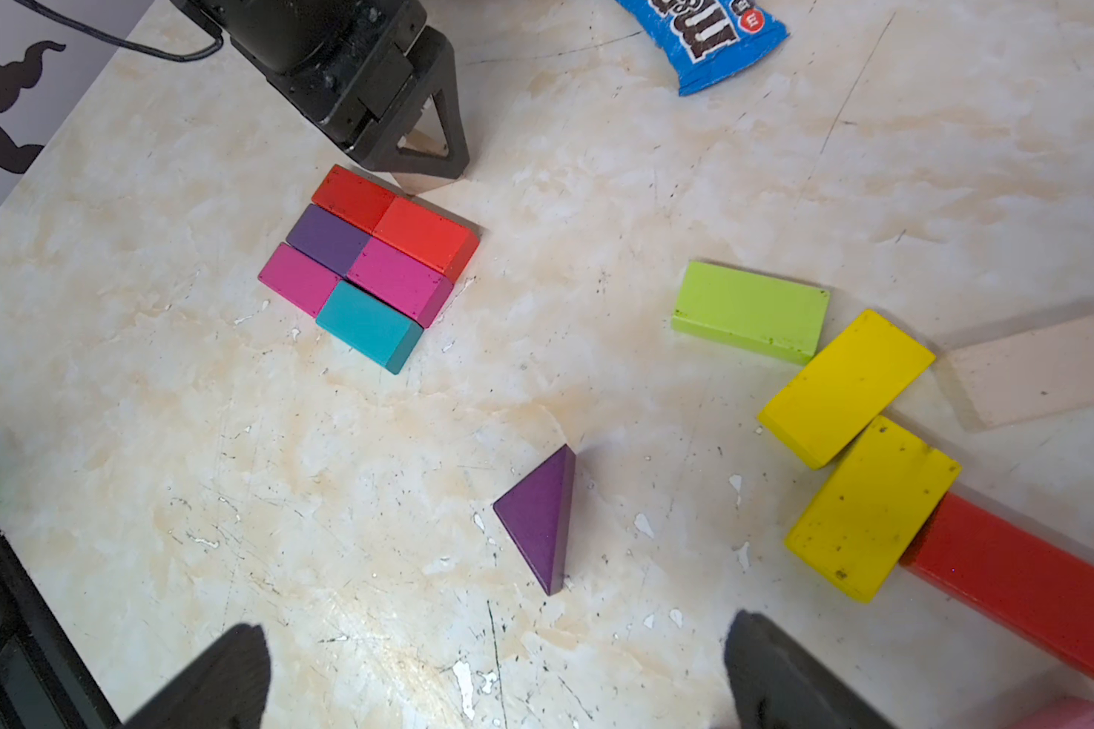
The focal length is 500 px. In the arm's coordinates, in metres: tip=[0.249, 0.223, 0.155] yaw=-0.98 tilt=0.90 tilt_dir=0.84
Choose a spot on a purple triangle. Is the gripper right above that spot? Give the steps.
Purple triangle: pixel (535, 506)
Spot straight below the gripper: (594, 614)
Error right in the image ≈ -0.018 m
Error up in the image ≈ 0.039 m
Image right, in the arm's axes = (cos(yaw), sin(yaw)) = (cos(-0.98), sin(-0.98)) = (0.557, -0.830)
Image up, in the arm's axes = (-sin(yaw), cos(yaw)) = (0.830, 0.557)
Move = error right · image right + error up · image up = -0.018 · (0.557, -0.830) + 0.039 · (0.830, 0.557) = (0.022, 0.037) m
Goal = tip + move = (0.249, 0.223) + (0.022, 0.037) = (0.271, 0.260) m
Length of the move = √(0.022² + 0.037²) = 0.043 m
Lined up (within 0.02 m)? 0.043 ≥ 0.02, so no
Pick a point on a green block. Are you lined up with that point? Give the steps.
Green block: pixel (742, 309)
Spot straight below the gripper: (594, 614)
Error right in the image ≈ 0.077 m
Error up in the image ≈ 0.118 m
Image right, in the arm's axes = (cos(yaw), sin(yaw)) = (cos(-0.98), sin(-0.98)) = (0.557, -0.830)
Image up, in the arm's axes = (-sin(yaw), cos(yaw)) = (0.830, 0.557)
Move = error right · image right + error up · image up = 0.077 · (0.557, -0.830) + 0.118 · (0.830, 0.557) = (0.141, 0.002) m
Goal = tip + move = (0.249, 0.223) + (0.141, 0.002) = (0.390, 0.225) m
Length of the move = √(0.141² + 0.002²) = 0.141 m
Lined up (within 0.02 m)? 0.141 ≥ 0.02, so no
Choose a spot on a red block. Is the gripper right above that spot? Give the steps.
Red block: pixel (1078, 612)
Spot straight below the gripper: (594, 614)
Error right in the image ≈ 0.159 m
Error up in the image ≈ 0.003 m
Image right, in the arm's axes = (cos(yaw), sin(yaw)) = (cos(-0.98), sin(-0.98)) = (0.557, -0.830)
Image up, in the arm's axes = (-sin(yaw), cos(yaw)) = (0.830, 0.557)
Move = error right · image right + error up · image up = 0.159 · (0.557, -0.830) + 0.003 · (0.830, 0.557) = (0.091, -0.130) m
Goal = tip + move = (0.249, 0.223) + (0.091, -0.130) = (0.340, 0.093) m
Length of the move = √(0.091² + (-0.130)²) = 0.159 m
Lined up (within 0.02 m)? 0.159 ≥ 0.02, so no
